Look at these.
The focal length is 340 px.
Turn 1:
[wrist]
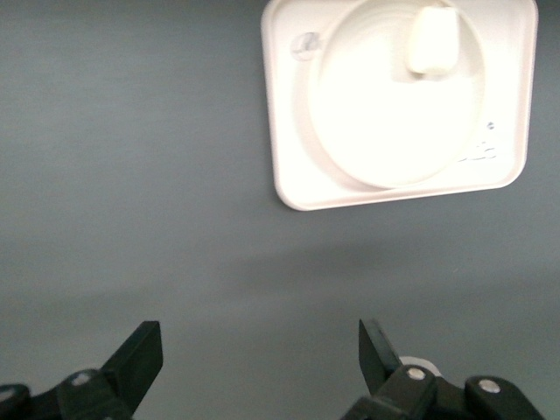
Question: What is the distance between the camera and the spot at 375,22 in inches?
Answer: 14

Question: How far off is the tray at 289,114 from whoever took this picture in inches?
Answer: 14

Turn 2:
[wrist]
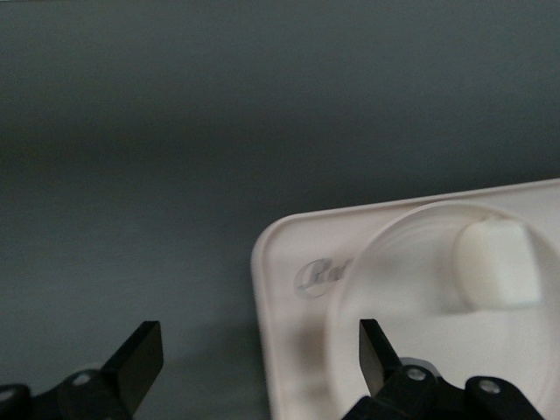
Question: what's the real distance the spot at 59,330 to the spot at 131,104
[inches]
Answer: 7

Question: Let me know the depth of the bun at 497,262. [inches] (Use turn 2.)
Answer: 9

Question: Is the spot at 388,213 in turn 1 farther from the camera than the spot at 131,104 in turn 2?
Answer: Yes

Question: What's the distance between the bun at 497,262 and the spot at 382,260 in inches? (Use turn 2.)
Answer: 3

